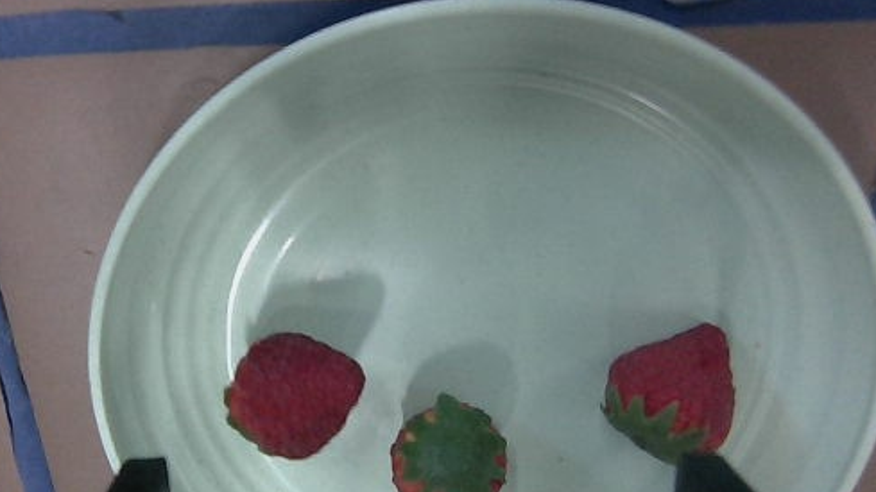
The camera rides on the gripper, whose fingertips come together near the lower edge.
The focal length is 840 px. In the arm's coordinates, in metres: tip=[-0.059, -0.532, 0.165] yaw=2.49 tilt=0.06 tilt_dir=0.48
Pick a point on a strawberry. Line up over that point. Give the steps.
Strawberry: at (670, 392)
Spot straight below the gripper: (415, 357)
Offset right in the image ≈ 0.059 m
Offset up in the image ≈ 0.001 m
Image right, in the arm's axes = (cos(yaw), sin(yaw)) = (cos(2.49), sin(2.49)) = (-0.795, 0.606)
Image up, in the arm's axes = (-sin(yaw), cos(yaw)) = (-0.606, -0.795)
Move = offset right * image right + offset up * image up = 0.059 * (-0.795, 0.606) + 0.001 * (-0.606, -0.795) = (-0.048, 0.035) m
Goal = tip + move = (-0.059, -0.532) + (-0.048, 0.035) = (-0.107, -0.497) m
Distance to move = sqrt((-0.048)^2 + 0.035^2) = 0.059 m
Already lined up (within 0.02 m)? 0.059 >= 0.02, so no
